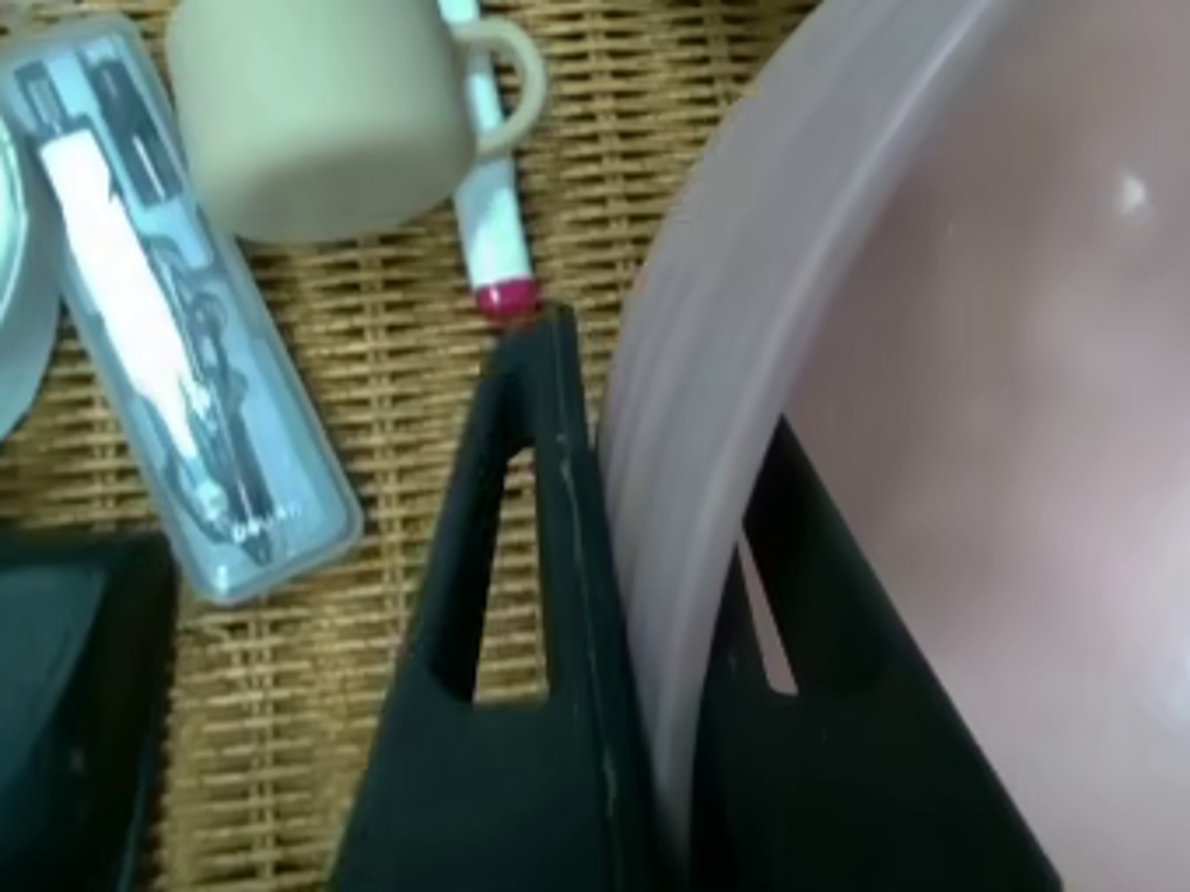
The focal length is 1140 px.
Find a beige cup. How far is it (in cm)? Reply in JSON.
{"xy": [337, 145], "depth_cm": 21.0}
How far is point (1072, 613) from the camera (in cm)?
14.5
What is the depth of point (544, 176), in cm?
26.2
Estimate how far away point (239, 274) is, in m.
0.235
